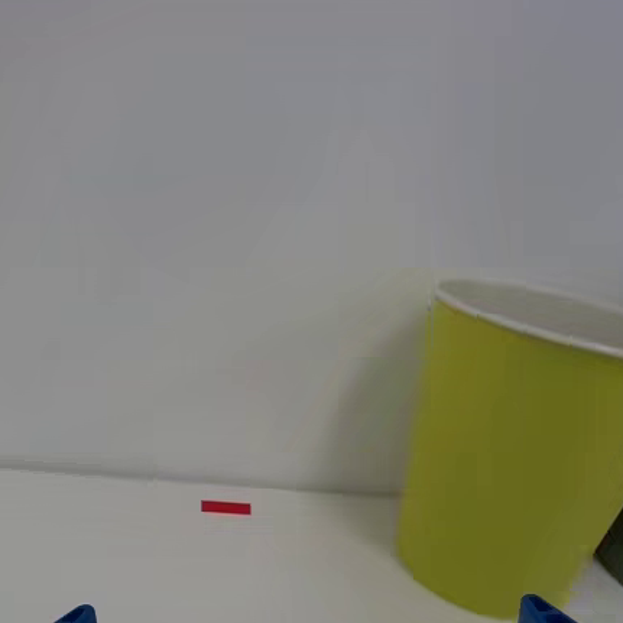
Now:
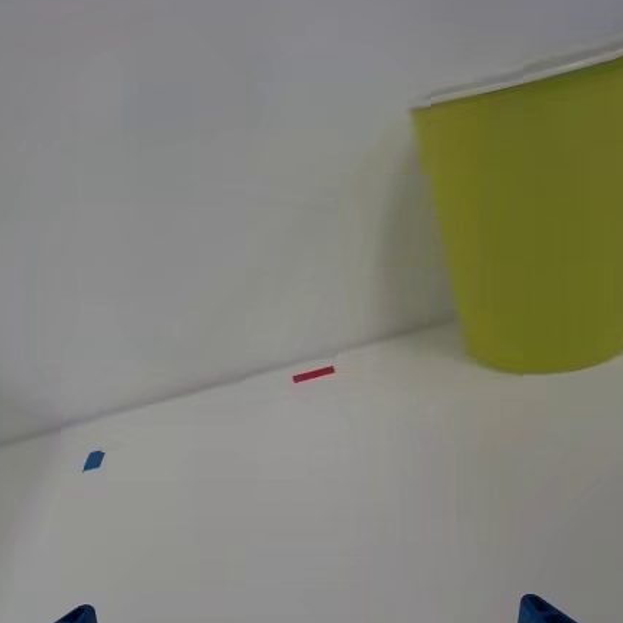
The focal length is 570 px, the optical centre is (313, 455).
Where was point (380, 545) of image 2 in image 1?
out of view
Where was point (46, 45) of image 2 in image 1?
[56, 42]
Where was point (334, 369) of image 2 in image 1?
[250, 509]
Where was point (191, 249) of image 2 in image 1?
[138, 325]
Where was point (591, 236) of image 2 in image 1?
[570, 506]
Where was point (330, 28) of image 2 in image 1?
[377, 176]
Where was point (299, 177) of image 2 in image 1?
[288, 301]
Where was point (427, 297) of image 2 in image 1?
[370, 465]
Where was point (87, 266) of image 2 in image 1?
[1, 295]
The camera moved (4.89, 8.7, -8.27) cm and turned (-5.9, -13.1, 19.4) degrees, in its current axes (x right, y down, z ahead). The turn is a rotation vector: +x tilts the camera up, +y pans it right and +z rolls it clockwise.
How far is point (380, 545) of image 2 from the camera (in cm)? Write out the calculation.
In image 1: out of view, so can't triangulate
Depth by eye ≈ 36.7 cm
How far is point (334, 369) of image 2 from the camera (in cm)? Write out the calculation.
In image 1: (250, 509)
Lens distortion: small
Without the rotation = (250, 509) rotated by (5.9, 13.1, -19.4) degrees = (390, 447)
Shift in y = 447 - 369 = 78 px
Pixels from centre = 447 - 455 = -8 px
Depth = (focal length · move down - pixels from centre · move ahead) / shift = (570 · 8.7 - (-8) · (-8.27)) / 78 = (4959 - 66.16) / 78 = 4892.84 / 78 = 62.7 cm
